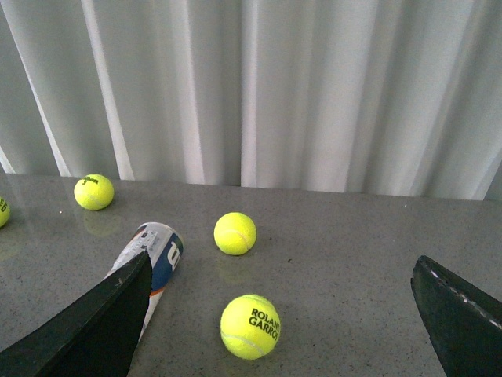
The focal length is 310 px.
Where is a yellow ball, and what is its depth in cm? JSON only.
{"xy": [234, 229], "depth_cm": 47.8}
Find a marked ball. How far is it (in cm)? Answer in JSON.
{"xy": [249, 325], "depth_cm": 32.9}
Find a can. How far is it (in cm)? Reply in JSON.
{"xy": [155, 239], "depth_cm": 42.5}
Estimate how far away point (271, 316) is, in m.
0.344
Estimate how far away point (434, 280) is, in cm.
8.7
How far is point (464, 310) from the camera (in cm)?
7.7
